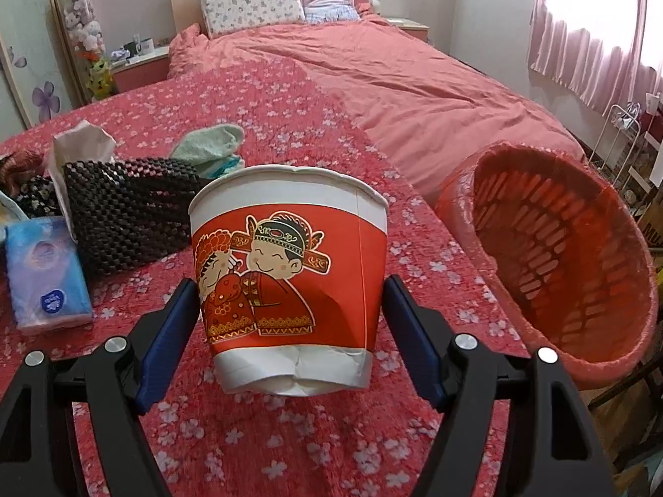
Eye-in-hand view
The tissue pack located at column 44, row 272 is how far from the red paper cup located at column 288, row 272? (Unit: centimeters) 15.6cm
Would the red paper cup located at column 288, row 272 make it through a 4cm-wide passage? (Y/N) N
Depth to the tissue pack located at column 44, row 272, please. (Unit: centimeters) 13.6cm
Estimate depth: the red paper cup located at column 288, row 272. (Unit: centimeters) 9.4cm
